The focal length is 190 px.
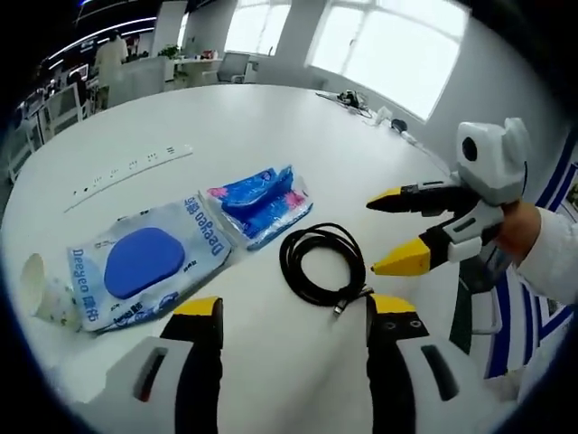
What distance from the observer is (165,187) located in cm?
24.4

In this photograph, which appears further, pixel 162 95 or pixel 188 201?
pixel 162 95

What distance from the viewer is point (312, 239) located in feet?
0.819

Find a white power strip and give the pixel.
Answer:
(131, 167)

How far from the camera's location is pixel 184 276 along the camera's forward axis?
0.535 feet

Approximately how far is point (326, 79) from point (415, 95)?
3.726ft

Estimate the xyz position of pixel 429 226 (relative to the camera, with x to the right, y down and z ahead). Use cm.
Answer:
(33.1, 2.8, 38.3)

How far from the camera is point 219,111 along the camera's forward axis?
48.4 centimetres

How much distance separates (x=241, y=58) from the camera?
6.442 feet

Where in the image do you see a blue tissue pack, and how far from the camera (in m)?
(257, 201), 0.244 m

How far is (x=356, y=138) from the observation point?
0.624m

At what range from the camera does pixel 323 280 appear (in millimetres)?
221

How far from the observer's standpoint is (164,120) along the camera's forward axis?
0.382m

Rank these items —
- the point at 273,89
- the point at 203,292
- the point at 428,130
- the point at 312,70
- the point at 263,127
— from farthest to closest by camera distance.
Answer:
1. the point at 312,70
2. the point at 428,130
3. the point at 273,89
4. the point at 263,127
5. the point at 203,292

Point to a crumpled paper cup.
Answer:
(41,285)

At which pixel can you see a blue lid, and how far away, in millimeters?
[144, 262], 153 millimeters

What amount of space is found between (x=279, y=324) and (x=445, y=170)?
53.09 inches

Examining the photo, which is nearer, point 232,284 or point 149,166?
point 232,284

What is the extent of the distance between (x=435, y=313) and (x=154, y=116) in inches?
31.89

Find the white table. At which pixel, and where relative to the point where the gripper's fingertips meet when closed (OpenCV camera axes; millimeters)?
(235, 117), offset (-166, -326, 347)

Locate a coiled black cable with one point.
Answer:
[289,267]

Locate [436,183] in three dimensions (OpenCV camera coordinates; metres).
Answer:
(0.165, -0.036, 0.174)

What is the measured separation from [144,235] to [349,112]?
1110 mm
